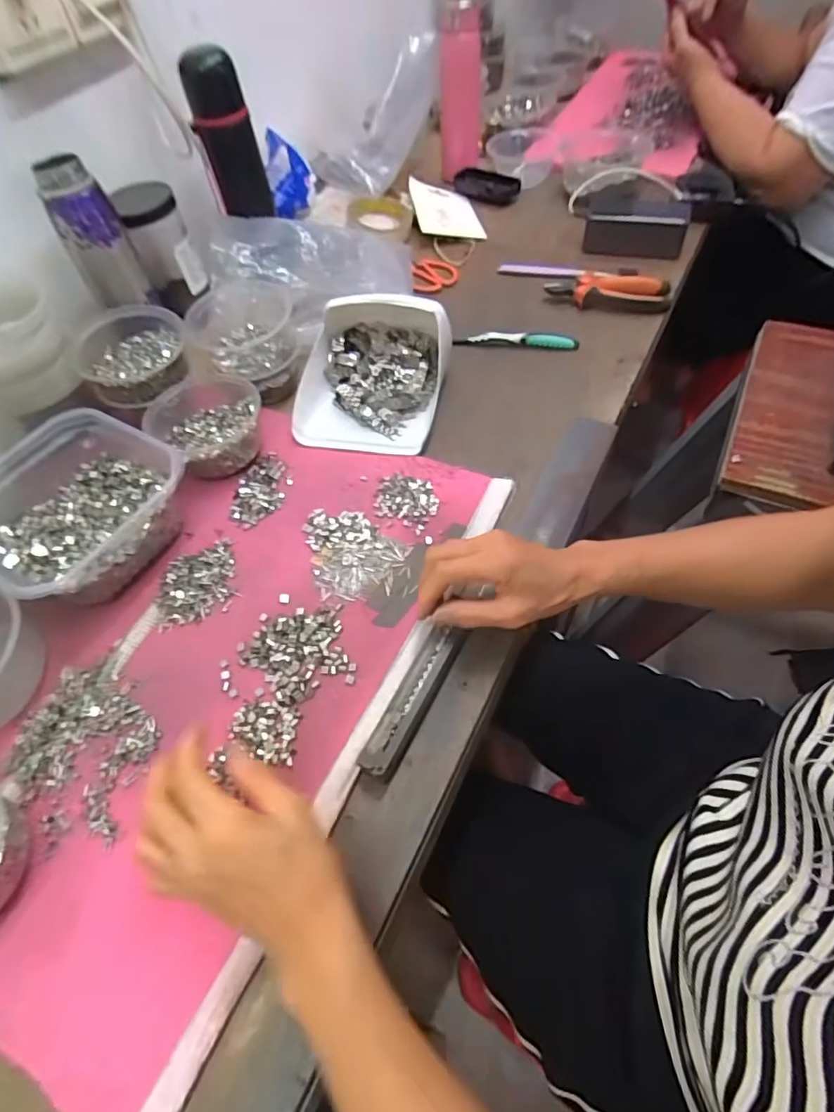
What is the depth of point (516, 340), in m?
0.647
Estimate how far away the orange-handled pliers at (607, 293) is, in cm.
69.3
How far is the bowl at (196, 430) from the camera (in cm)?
57.2
